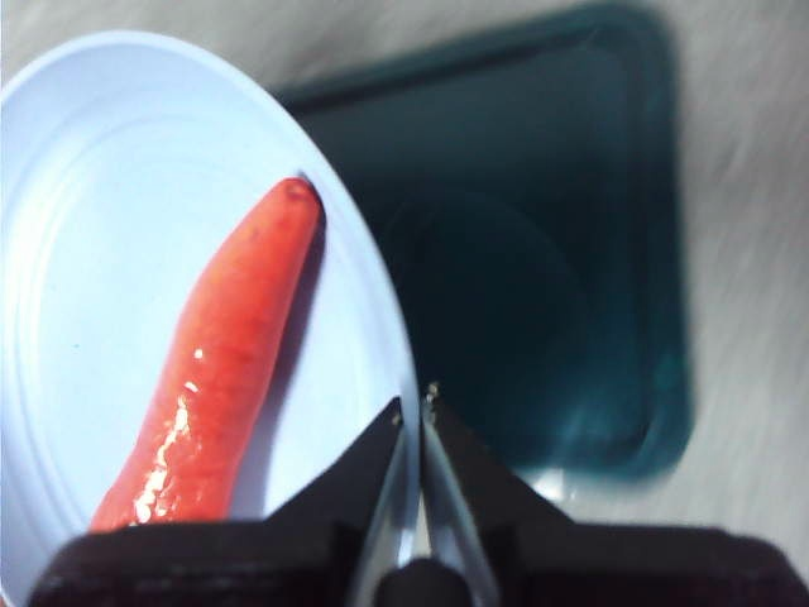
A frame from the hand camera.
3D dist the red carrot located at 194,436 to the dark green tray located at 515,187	13.7 cm
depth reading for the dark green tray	21.1 cm
